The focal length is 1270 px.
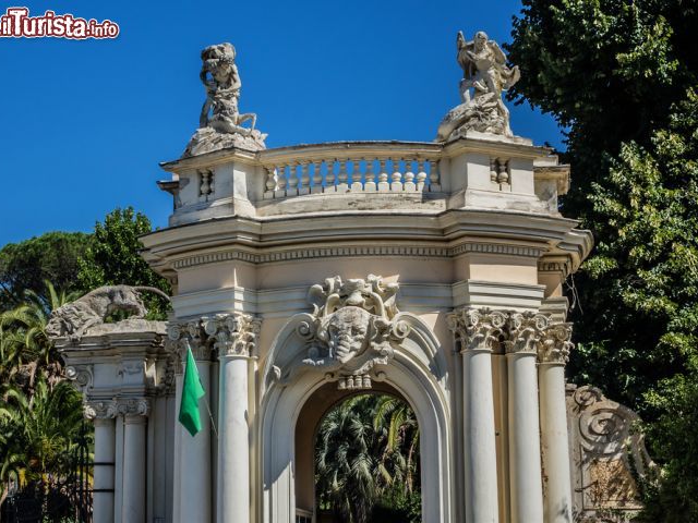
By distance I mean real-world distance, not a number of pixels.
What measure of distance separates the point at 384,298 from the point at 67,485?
6.81m

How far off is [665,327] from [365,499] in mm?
12132

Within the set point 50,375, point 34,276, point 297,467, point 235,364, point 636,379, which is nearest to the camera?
point 235,364

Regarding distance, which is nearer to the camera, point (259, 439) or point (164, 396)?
point (259, 439)

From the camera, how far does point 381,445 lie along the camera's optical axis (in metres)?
35.1

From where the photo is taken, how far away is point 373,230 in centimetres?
1661

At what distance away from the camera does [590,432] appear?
19.4m

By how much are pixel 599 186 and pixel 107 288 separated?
10395 mm

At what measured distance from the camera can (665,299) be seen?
2421 cm

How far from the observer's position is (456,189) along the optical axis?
1706cm

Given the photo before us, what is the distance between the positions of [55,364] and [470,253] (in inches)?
872

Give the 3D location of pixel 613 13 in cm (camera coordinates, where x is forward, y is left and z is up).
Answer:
(2727, -569, 534)

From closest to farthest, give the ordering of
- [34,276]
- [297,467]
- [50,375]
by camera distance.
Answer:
[297,467]
[50,375]
[34,276]

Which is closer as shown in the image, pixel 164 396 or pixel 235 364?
pixel 235 364

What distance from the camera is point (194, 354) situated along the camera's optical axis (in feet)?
56.4

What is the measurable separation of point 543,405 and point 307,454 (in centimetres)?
411

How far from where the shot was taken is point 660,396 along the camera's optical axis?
894 inches

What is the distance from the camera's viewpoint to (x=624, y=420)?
19363 millimetres

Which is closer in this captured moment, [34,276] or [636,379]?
[636,379]

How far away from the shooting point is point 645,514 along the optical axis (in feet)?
59.6

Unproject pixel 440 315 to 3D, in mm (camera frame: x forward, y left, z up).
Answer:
(16860, -1212, -719)

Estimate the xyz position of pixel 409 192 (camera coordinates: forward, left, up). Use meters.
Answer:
(17.08, -0.82, 0.93)

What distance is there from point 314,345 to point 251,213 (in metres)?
2.02
